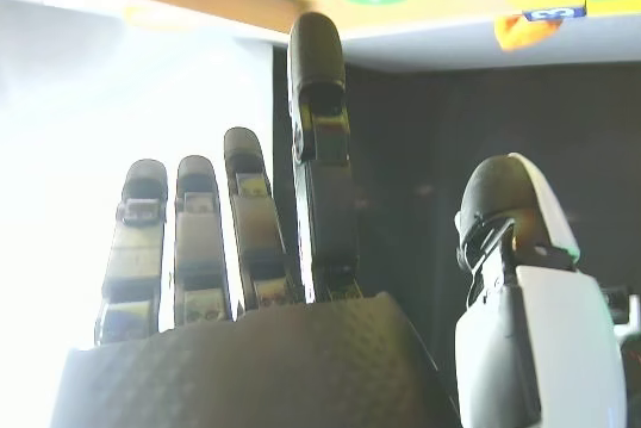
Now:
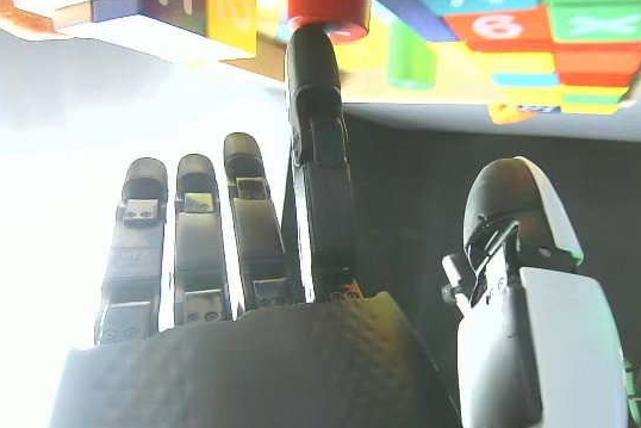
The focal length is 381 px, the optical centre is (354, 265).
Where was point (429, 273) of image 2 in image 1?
[444, 233]
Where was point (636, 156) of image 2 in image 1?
out of view
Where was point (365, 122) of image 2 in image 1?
[360, 69]
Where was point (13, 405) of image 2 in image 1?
[12, 408]
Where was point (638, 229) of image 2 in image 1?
out of view
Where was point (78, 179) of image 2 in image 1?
[38, 165]
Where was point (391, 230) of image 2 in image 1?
[399, 188]
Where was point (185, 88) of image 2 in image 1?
[145, 49]
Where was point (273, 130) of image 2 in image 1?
[254, 88]
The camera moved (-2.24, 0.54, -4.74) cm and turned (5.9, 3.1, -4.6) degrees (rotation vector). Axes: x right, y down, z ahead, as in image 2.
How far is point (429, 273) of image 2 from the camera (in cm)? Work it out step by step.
Same point in image 1: (444, 233)
Lens distortion: small
Corrected for the turn = (444, 233) rotated by (-5.9, -3.1, 4.6) degrees = (423, 279)
Shift in x = 423 − 429 = -6 px, too small to triangulate
Depth ≈ 80.3 cm
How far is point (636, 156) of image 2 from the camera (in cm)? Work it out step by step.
Same point in image 1: out of view, so can't triangulate
Depth ≈ 63.9 cm
